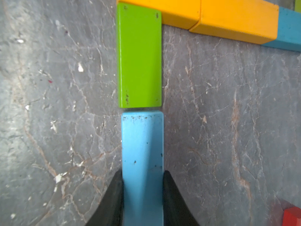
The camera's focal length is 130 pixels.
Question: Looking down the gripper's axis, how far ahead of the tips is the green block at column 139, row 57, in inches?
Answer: Around 1.1in

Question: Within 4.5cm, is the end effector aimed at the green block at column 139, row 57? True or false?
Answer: False

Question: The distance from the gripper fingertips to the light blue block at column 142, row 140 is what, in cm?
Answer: Around 3.3cm

